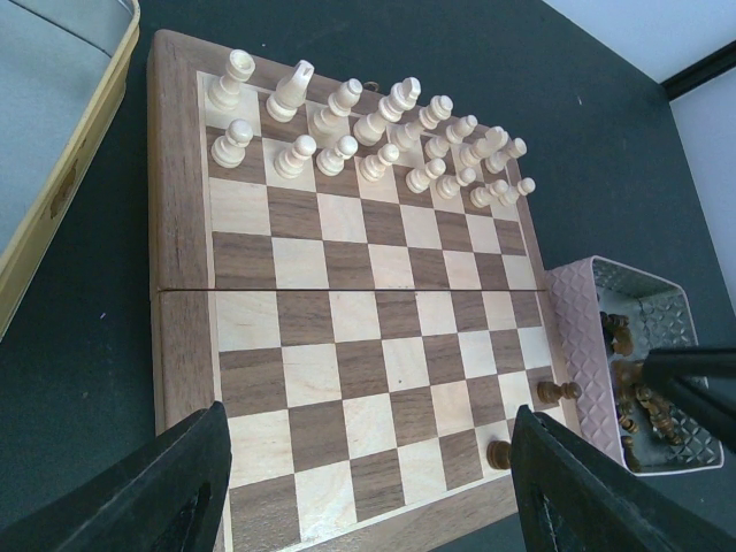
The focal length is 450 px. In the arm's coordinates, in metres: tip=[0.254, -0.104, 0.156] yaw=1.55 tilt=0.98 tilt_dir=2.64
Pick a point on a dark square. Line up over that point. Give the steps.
Dark square: pixel (317, 424)
Going straight down, the gripper lands at: (207, 445)
Gap right in the image: about 0.052 m
Gap up in the image: about 0.011 m
Image right, in the arm's axes = (cos(yaw), sin(yaw)) = (cos(1.55), sin(1.55)) = (0.021, 1.000)
Image up, in the arm's axes = (-sin(yaw), cos(yaw)) = (-1.000, 0.021)
Move = gap right * image right + gap up * image up = 0.052 * (0.021, 1.000) + 0.011 * (-1.000, 0.021) = (-0.010, 0.052) m
Target = tip + move = (0.254, -0.104) + (-0.010, 0.052) = (0.244, -0.052) m
Distance to move = sqrt((-0.010)^2 + 0.052^2) = 0.053 m
Lined up to begin with (within 0.02 m)? 0.053 >= 0.02, so no
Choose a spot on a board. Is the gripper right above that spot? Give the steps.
Board: pixel (366, 322)
Going straight down, the gripper lands at: (207, 445)
Gap right in the image: about 0.078 m
Gap up in the image: about 0.068 m
Image right, in the arm's axes = (cos(yaw), sin(yaw)) = (cos(1.55), sin(1.55)) = (0.021, 1.000)
Image up, in the arm's axes = (-sin(yaw), cos(yaw)) = (-1.000, 0.021)
Move = gap right * image right + gap up * image up = 0.078 * (0.021, 1.000) + 0.068 * (-1.000, 0.021) = (-0.066, 0.079) m
Target = tip + move = (0.254, -0.104) + (-0.066, 0.079) = (0.188, -0.025) m
Distance to move = sqrt((-0.066)^2 + 0.079^2) = 0.103 m
Lined up (within 0.02 m)? 0.103 >= 0.02, so no
